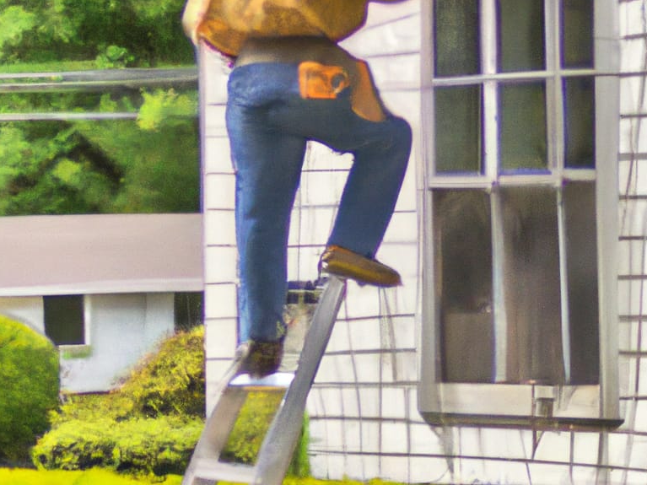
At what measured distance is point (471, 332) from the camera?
536 cm

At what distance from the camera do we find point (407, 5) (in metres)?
5.36

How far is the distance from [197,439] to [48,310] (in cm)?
71

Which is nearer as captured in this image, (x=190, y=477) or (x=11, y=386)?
(x=190, y=477)

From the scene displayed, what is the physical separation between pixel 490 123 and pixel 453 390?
84 centimetres

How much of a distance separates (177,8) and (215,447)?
161 centimetres

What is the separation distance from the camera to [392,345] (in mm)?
5413

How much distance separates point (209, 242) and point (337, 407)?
71 centimetres

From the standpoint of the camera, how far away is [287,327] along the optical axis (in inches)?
207

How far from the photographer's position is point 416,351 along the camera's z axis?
5.41 meters

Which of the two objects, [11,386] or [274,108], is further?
[11,386]

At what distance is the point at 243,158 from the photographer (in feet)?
17.4

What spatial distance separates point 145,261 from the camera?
580 centimetres

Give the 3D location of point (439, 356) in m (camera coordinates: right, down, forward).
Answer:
(0.36, 0.36, 5.39)

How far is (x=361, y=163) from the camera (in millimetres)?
5271

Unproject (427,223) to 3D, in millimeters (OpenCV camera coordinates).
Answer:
(323, -58, 5383)

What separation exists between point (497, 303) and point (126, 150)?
54.3 inches

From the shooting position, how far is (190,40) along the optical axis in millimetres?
5698

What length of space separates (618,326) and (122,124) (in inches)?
70.9

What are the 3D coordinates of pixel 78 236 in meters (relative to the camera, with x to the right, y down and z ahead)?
(-0.83, -0.02, 5.87)

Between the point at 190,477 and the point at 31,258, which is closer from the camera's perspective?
the point at 190,477
